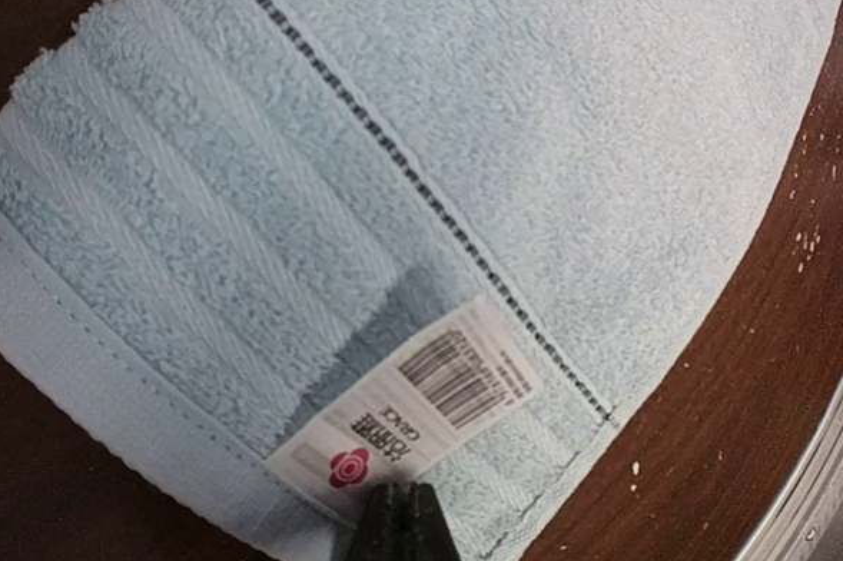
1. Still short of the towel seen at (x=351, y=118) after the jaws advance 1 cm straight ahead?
yep
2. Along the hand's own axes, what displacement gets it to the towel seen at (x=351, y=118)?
left by 1.0 cm, up by 7.4 cm and forward by 2.6 cm
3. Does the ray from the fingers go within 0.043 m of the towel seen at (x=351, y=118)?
nope
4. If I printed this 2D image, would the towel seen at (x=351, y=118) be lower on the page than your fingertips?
nope
